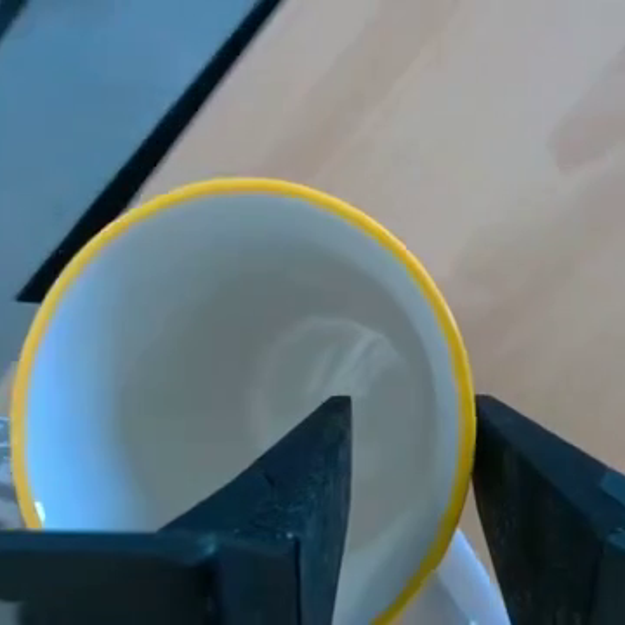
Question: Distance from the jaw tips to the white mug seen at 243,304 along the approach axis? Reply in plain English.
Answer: Roughly 2.0cm.

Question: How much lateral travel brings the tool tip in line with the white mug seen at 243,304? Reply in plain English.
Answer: 3.5cm to the left or so.

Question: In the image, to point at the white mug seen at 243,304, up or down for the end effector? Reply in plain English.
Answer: Up from the camera's view.

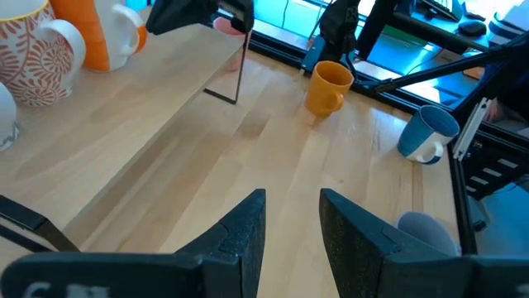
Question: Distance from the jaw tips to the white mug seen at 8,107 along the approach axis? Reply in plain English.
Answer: Roughly 12.8cm.

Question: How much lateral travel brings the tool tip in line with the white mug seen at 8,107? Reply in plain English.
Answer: 23.1cm to the left or so.

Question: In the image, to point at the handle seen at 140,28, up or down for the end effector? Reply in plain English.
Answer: Up from the camera's view.

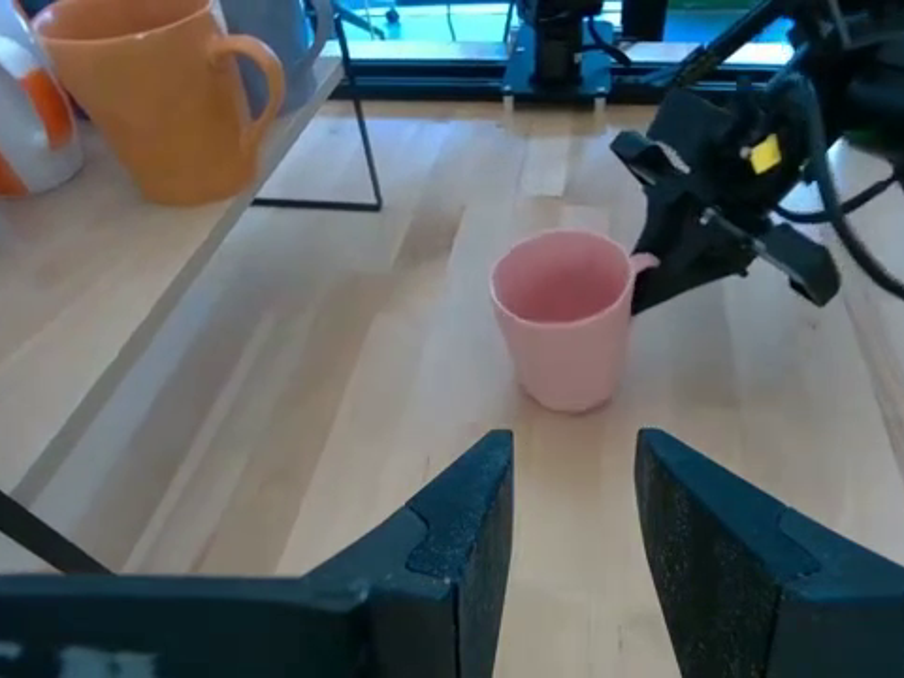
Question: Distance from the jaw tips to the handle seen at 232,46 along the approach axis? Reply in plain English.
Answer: Roughly 24.6cm.

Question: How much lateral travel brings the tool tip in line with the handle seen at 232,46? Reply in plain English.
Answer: 15.6cm to the left or so.

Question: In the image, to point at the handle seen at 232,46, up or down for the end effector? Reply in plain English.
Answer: Up from the camera's view.

